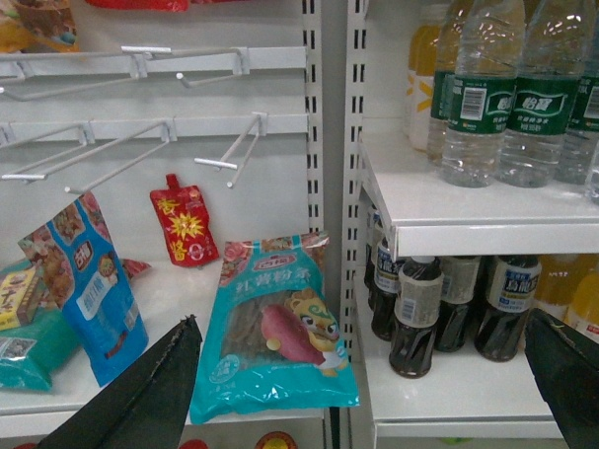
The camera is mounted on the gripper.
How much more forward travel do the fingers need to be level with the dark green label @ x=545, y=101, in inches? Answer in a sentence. In the gripper's forward direction, the gap from the tips to the dark green label @ x=545, y=101 measures 13.7 inches.
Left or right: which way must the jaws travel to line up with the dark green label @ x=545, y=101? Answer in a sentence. In the photo, the dark green label @ x=545, y=101 is found to the right of the gripper.
